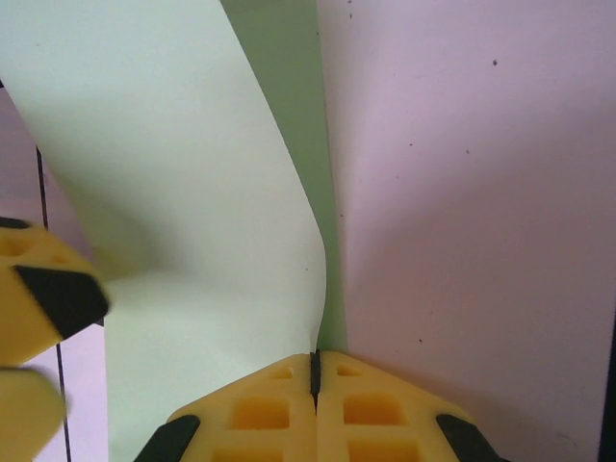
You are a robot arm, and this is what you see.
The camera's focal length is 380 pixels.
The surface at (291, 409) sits 66mm from the camera.
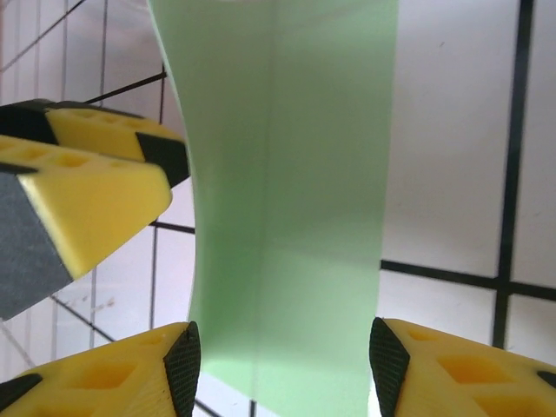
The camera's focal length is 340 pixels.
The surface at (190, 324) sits 88mm from the camera.
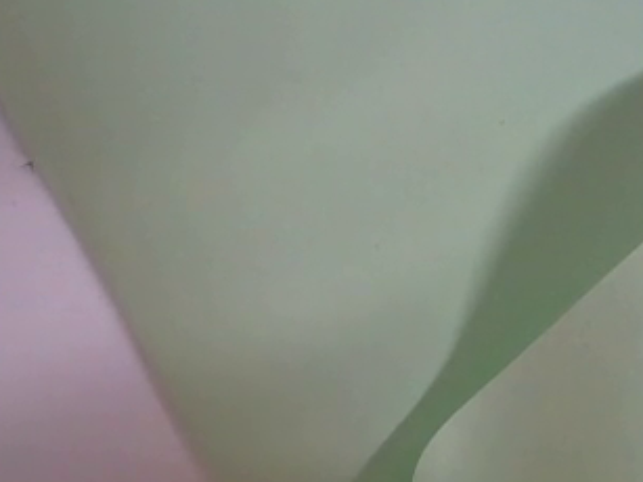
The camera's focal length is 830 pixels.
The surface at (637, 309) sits 108mm from the camera.
